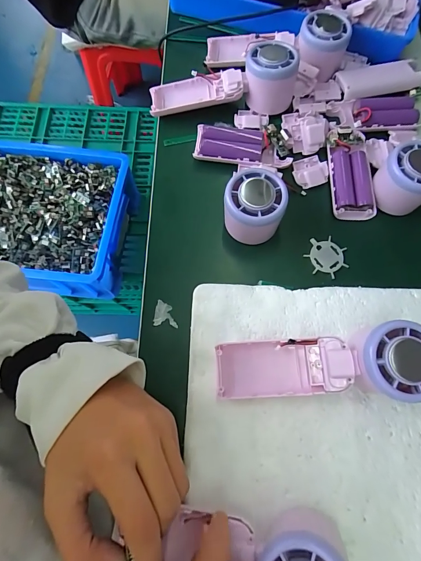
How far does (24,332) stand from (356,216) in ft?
1.06

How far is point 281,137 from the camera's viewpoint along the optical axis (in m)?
0.34

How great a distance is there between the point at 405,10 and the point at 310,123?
19.4cm

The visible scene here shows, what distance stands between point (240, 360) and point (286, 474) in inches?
3.55

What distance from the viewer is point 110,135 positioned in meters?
0.79

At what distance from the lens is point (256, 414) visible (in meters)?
0.27

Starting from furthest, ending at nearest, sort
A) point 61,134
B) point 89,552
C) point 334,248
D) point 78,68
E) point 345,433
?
point 78,68, point 61,134, point 334,248, point 345,433, point 89,552

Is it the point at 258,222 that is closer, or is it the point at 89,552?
the point at 89,552

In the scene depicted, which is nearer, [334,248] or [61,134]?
[334,248]

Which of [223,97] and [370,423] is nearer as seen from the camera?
[370,423]

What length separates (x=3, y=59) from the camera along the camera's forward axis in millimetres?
1364

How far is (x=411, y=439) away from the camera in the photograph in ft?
0.85

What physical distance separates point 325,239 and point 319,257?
0.80 inches

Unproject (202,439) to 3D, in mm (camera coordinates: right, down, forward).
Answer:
(-5, 125, 269)

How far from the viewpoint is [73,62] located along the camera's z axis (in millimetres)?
1337

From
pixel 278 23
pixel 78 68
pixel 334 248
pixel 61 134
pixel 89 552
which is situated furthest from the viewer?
pixel 78 68

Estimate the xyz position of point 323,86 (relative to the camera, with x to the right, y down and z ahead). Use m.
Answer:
(0.135, -0.233, 0.364)

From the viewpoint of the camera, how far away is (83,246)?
61.1 centimetres

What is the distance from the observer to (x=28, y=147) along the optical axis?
0.62 meters

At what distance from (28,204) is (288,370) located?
1.836ft

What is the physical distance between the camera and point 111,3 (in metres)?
0.62

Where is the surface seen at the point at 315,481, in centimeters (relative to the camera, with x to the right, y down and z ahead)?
(8.1, 15.2, 25.6)

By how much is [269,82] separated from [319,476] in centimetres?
36.1
